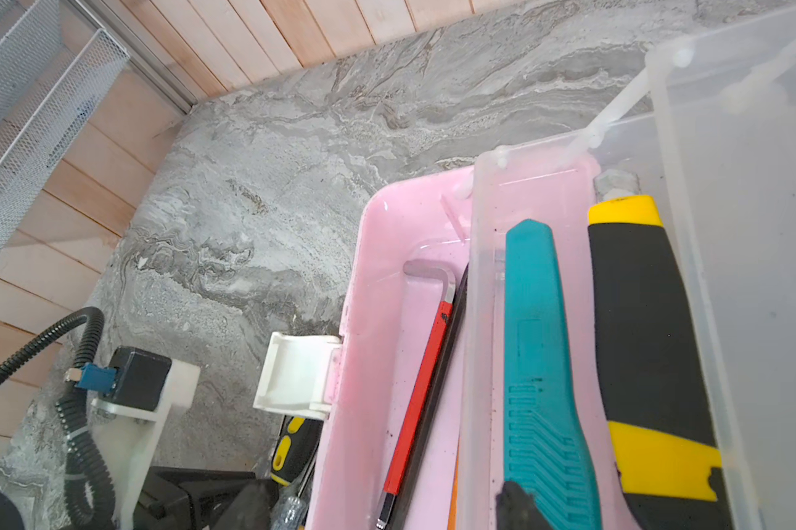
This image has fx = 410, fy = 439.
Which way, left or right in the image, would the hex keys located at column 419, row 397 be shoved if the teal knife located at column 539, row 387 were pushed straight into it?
Left.

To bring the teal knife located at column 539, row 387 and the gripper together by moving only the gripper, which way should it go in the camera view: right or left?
Right.

